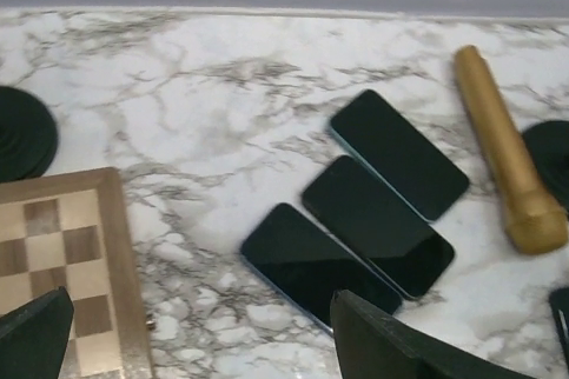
Q: If I nudge the gold microphone horizontally to increase its separation from the gripper, does it move left or right?
A: Right.
Q: Looking through the wrist camera, on which side of the gripper would you not find the gold microphone: right or left?
A: Left.
